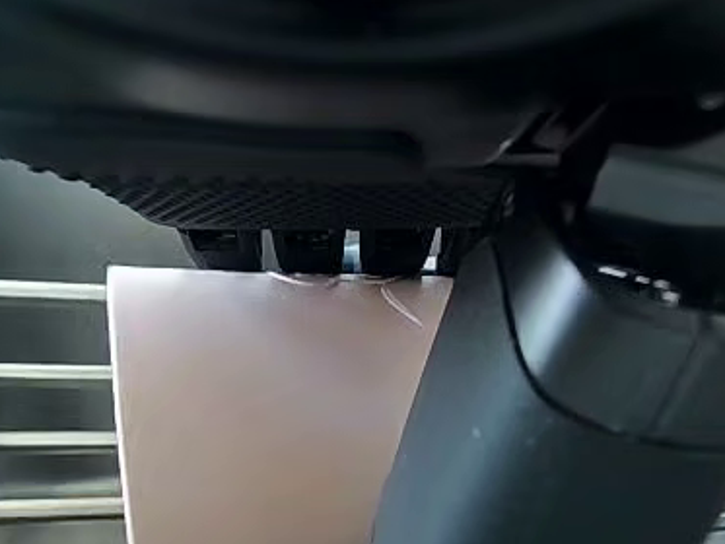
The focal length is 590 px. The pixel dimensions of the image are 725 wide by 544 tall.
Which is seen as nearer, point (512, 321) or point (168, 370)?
point (512, 321)

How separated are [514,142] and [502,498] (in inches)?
1.49

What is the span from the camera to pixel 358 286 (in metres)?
0.11

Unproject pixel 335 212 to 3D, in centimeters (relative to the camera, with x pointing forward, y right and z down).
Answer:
(8.2, -0.4, -0.8)

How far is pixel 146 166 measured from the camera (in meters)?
0.06

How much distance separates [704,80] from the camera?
0.173 ft

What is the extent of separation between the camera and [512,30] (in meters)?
0.05

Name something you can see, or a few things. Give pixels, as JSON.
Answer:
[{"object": "pale pink cup", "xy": [241, 469]}]

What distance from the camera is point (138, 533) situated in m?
0.09

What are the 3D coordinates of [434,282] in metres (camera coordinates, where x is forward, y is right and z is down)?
(0.117, 0.014, 0.002)

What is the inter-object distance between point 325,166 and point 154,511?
0.06 meters

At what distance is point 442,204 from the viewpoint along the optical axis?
77 millimetres

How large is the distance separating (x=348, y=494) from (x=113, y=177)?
5.9 centimetres

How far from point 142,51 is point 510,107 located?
3.2 centimetres

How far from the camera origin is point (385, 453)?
0.309 ft

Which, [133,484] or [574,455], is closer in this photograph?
[574,455]

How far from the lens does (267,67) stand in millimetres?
51

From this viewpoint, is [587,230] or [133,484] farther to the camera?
[133,484]
